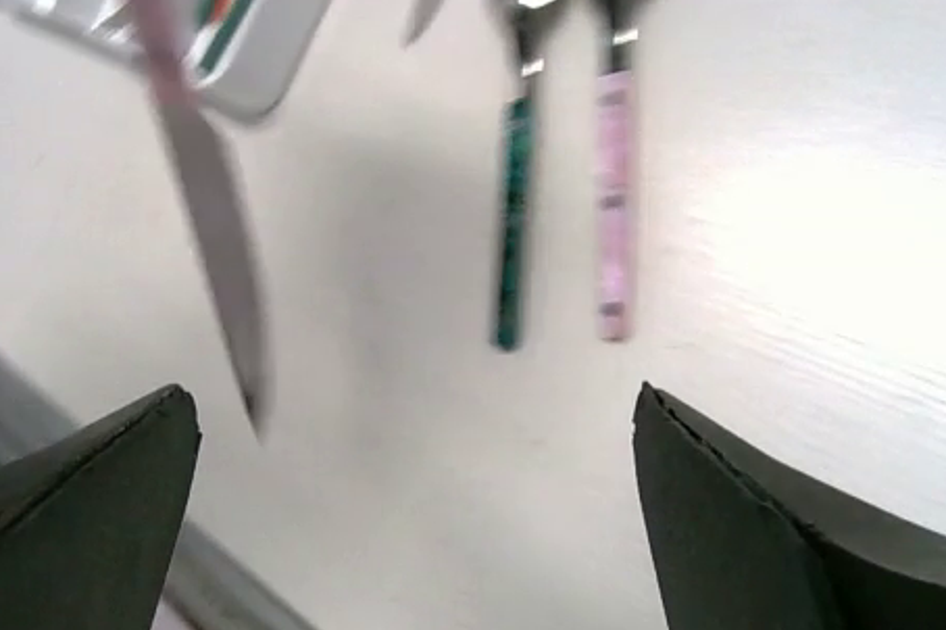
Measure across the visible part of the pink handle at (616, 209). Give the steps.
True size ~ 12.0 cm
Edges: (616, 74), (616, 341)
Apparent size = 341 - 74 = 267 px
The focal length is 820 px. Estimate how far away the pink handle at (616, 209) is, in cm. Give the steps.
Depth = focal length * true size / apparent size = 820 * 12.0 / 267 = 36.9 cm
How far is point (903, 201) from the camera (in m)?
0.30
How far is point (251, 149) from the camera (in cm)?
47.2
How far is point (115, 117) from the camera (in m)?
0.54
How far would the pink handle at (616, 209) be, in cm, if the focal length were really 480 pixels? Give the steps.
Depth = focal length * true size / apparent size = 480 * 12.0 / 267 = 21.6 cm
